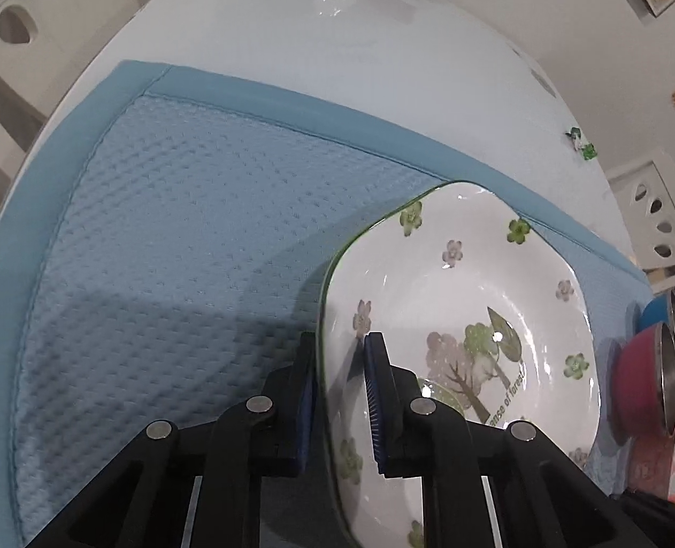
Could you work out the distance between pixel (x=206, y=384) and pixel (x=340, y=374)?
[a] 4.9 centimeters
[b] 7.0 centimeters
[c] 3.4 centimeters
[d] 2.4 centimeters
[a]
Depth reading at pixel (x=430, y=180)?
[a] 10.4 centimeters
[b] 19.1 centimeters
[b]
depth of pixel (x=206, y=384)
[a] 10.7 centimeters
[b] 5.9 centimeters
[a]
